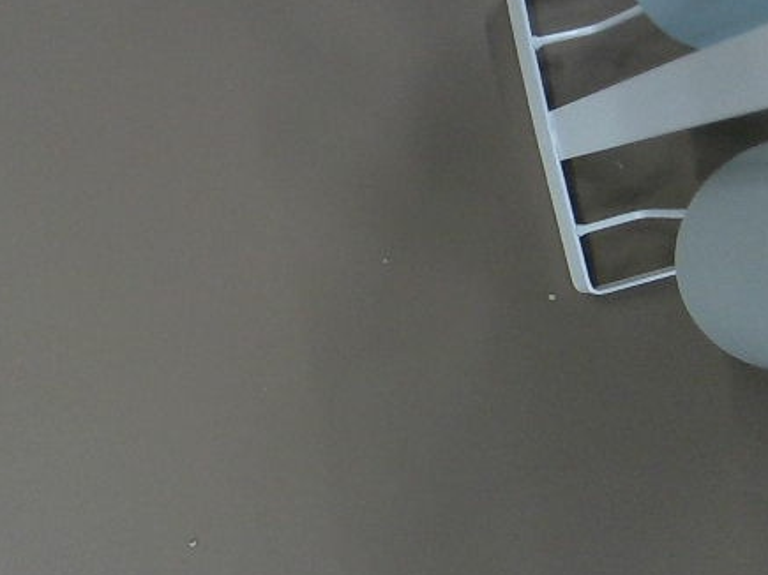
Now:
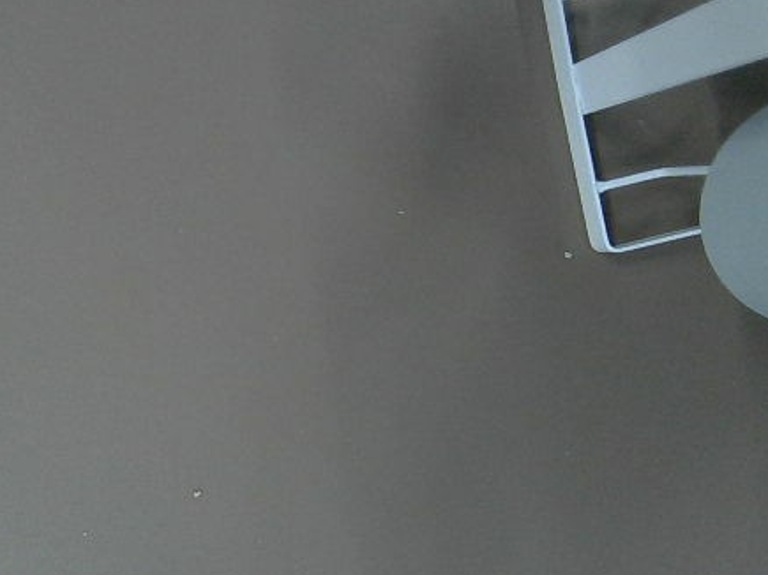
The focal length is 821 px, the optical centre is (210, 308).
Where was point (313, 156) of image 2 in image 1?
[296, 208]
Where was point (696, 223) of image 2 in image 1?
[671, 264]
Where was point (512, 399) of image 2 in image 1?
[502, 441]
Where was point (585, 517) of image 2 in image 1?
[578, 555]
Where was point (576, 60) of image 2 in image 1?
[552, 107]
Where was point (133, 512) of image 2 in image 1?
[130, 563]
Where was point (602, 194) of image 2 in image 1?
[583, 238]
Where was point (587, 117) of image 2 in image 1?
[564, 162]
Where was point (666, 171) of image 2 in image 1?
[644, 214]
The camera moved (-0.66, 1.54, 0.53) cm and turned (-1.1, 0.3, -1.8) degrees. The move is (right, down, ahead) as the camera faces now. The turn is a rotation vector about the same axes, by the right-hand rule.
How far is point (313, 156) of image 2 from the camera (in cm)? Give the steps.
In image 1: (296, 208)
Lens distortion: small
With the camera's turn undone = (296, 208) rotated by (1.1, -0.3, 1.8) degrees = (295, 195)
Disparity in y = 195 - 156 = 39 px
Pixels from centre = 195 - 308 = -113 px
Depth = (focal length · move down - pixels from centre · move ahead) / disparity = (821 · 1.54 - (-113) · 0.53) / 39 = (1264.34 - (-59.89)) / 39 = 1324.23 / 39 = 34.0 cm
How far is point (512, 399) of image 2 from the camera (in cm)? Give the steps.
In image 1: (502, 441)
Lens distortion: small
With the camera's turn undone = (502, 441) rotated by (1.1, -0.3, 1.8) degrees = (492, 434)
Disparity in y = 434 - 399 = 35 px
Pixels from centre = 434 - 308 = 126 px
Depth = (focal length · move down - pixels from centre · move ahead) / disparity = (821 · 1.54 - 126 · 0.53) / 35 = (1264.34 - 66.78) / 35 = 1197.56 / 35 = 34.2 cm
